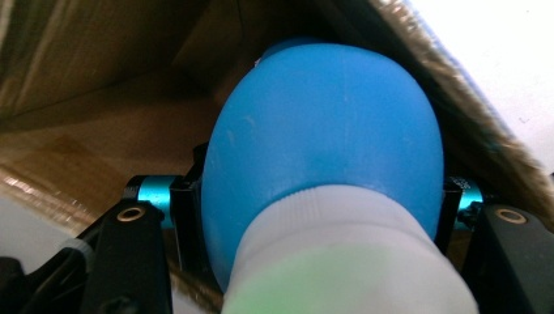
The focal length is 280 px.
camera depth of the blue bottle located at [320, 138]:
2.7 in
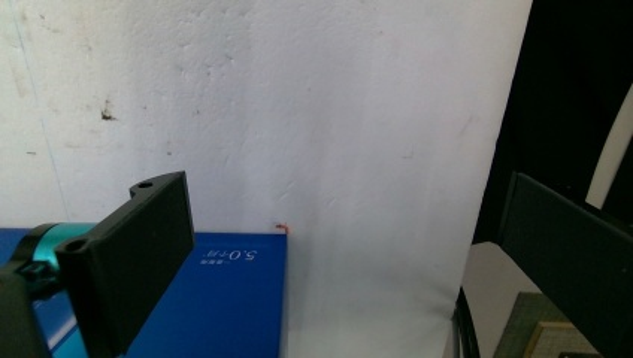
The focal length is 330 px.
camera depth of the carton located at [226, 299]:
6.8 in
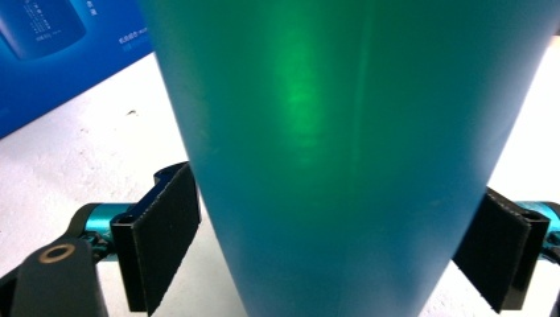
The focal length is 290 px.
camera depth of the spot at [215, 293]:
5.5 in
